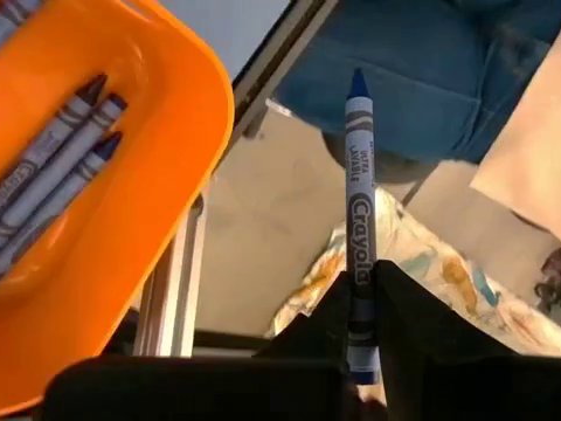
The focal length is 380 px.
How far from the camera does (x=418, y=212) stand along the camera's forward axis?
1.955 meters

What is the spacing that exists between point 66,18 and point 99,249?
0.298 ft

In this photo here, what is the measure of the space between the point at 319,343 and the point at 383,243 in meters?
1.933

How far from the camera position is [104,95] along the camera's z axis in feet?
0.535

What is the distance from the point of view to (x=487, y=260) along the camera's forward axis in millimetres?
2655

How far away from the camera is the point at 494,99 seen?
53.3 centimetres

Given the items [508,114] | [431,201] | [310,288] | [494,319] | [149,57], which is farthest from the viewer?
[431,201]

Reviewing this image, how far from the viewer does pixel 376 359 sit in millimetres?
87

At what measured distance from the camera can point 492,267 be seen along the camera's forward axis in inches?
109.57

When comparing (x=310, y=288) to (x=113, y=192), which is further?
(x=310, y=288)

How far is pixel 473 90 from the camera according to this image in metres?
0.532

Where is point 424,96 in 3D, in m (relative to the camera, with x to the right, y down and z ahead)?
(0.201, -0.159, 0.512)

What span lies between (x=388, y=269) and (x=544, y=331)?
151.7 cm

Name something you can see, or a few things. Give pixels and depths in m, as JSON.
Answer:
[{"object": "blue crayon", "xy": [359, 176], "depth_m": 0.104}, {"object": "orange bin", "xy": [156, 139], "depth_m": 0.165}]

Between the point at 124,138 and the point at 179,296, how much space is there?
0.075 metres

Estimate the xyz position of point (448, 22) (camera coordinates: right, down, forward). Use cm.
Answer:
(22.6, -25.3, 49.2)

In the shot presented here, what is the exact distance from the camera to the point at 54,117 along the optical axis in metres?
0.157

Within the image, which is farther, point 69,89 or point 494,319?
point 494,319
